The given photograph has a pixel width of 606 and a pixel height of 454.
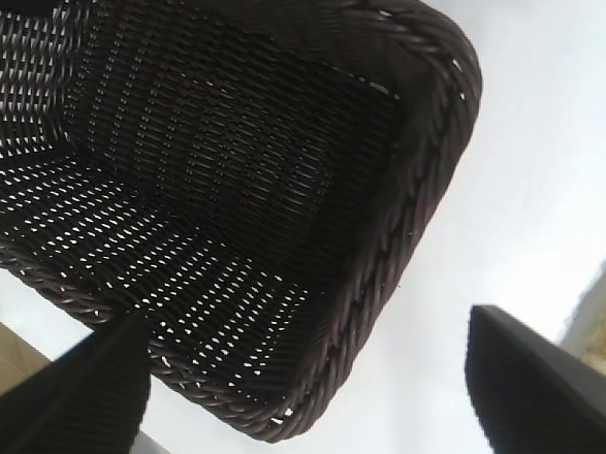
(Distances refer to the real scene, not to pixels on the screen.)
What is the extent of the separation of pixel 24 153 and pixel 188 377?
0.20m

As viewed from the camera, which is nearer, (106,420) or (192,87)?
(106,420)

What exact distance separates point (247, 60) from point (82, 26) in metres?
0.12

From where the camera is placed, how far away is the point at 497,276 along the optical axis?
0.31 m

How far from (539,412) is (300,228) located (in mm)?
243

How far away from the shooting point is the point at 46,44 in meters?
0.34

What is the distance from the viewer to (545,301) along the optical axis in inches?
11.97

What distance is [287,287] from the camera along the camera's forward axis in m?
0.33

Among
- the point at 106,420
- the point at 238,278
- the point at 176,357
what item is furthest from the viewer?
the point at 238,278

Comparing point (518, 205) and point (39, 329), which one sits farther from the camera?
point (39, 329)

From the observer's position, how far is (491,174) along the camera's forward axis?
0.30 meters

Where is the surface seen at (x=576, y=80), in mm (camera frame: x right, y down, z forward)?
(146, -78, 285)

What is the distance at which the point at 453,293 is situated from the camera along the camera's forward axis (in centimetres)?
31.9

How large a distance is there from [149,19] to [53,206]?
0.13 metres

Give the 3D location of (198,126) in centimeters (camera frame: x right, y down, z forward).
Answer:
(-6.7, -6.5, 33.9)

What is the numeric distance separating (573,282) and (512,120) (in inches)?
3.78

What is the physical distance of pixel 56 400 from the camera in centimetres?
8.2

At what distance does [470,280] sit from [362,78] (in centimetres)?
13.4

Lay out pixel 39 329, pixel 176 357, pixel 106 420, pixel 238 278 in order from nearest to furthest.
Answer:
pixel 106 420 → pixel 176 357 → pixel 238 278 → pixel 39 329

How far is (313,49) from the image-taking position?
0.29 meters

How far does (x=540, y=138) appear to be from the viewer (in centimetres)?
29.4

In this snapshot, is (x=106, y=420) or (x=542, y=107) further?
(x=542, y=107)

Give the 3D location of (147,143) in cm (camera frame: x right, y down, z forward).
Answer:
(-10.4, -5.5, 35.0)
